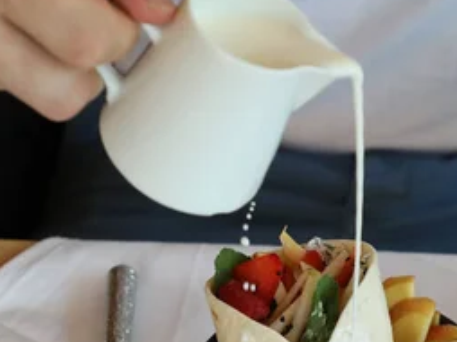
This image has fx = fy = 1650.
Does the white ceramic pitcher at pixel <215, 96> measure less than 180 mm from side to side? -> yes
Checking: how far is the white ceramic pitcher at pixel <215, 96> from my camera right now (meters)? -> 0.726
